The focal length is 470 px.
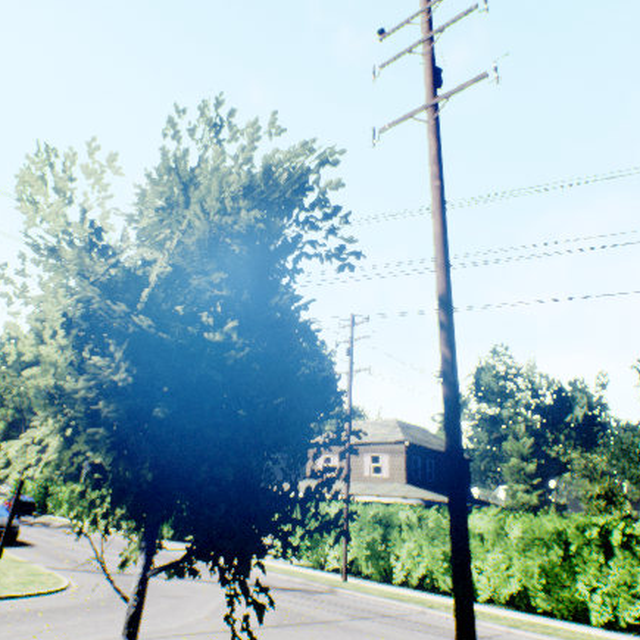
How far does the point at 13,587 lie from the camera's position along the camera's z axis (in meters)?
12.7

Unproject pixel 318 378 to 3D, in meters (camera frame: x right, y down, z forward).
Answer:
(-0.45, 7.01, 59.16)

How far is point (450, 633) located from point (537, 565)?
5.68m

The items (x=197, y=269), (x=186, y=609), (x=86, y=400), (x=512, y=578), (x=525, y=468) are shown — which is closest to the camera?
(x=86, y=400)

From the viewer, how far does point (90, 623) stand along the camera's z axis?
10519 millimetres

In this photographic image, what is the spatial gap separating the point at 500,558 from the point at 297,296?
57.0 ft

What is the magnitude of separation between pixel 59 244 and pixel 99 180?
2.75ft

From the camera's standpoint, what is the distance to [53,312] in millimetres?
3752

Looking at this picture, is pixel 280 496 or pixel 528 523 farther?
pixel 528 523

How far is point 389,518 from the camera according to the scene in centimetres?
2209

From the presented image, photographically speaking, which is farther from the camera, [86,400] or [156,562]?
[156,562]

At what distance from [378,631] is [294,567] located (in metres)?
12.1

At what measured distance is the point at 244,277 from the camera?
5.48 meters

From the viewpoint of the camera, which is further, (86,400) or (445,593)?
(445,593)

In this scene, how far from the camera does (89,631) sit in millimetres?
9889

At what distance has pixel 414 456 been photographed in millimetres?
37761

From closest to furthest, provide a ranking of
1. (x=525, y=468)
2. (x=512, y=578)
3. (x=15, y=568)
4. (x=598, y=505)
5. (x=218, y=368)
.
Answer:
(x=218, y=368) < (x=15, y=568) < (x=512, y=578) < (x=598, y=505) < (x=525, y=468)

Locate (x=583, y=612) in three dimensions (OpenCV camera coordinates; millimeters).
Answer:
(8447, 9392, 16825)

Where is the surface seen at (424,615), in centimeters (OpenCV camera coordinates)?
(315, 909, 1576)

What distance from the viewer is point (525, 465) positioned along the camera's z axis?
75.7 metres

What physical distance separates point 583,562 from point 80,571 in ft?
56.5

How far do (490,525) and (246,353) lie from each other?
17740 mm

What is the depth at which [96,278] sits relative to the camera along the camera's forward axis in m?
4.16
